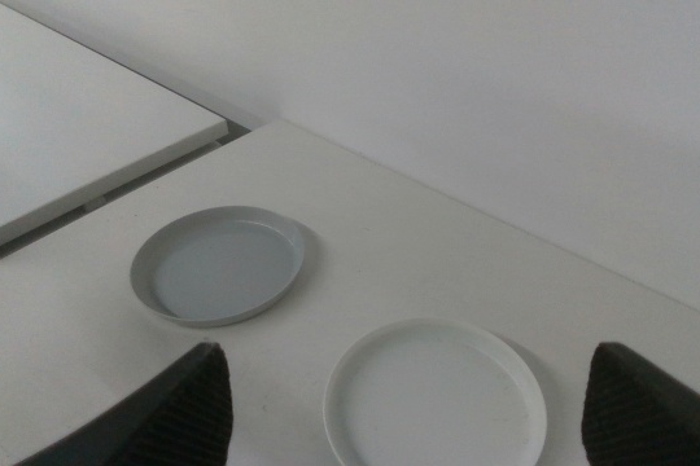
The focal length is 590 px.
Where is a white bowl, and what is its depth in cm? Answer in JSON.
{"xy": [436, 396], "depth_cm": 52.9}
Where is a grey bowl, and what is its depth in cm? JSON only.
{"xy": [219, 264], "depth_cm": 65.8}
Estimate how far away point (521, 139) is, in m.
0.637
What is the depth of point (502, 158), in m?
0.669
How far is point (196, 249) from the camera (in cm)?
67.6
